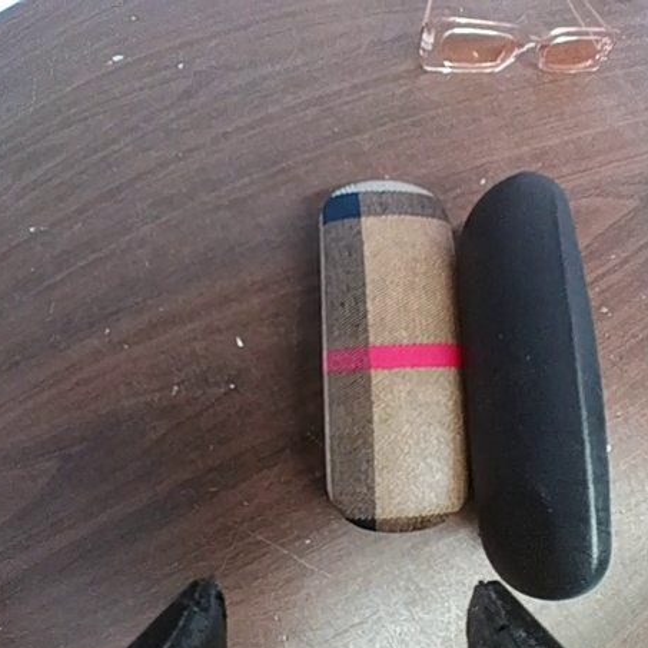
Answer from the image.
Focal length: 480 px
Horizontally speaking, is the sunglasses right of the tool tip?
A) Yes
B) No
A)
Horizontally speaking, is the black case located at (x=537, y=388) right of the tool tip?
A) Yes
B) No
A)
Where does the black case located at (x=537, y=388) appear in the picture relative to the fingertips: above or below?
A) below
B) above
B)
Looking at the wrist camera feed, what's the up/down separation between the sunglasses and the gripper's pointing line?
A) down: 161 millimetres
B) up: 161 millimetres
B)
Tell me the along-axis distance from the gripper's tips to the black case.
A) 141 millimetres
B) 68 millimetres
B)
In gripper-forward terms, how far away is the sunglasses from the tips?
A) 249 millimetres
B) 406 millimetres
A)
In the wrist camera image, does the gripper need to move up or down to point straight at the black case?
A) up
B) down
A)
